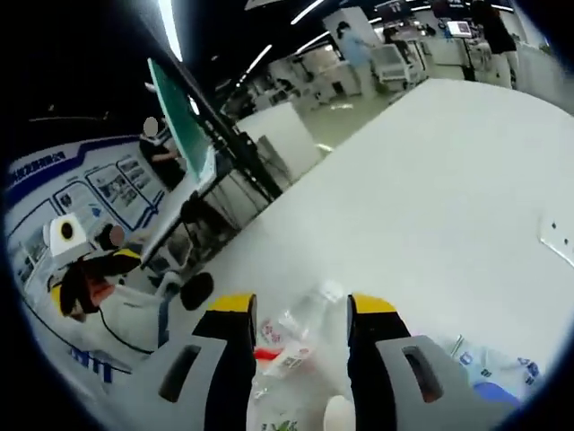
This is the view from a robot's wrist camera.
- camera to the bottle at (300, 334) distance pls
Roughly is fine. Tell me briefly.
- About 15 cm.
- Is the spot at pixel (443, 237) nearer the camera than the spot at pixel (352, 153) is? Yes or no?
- yes
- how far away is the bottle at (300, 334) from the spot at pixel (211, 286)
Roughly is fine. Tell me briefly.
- It's about 25 cm.
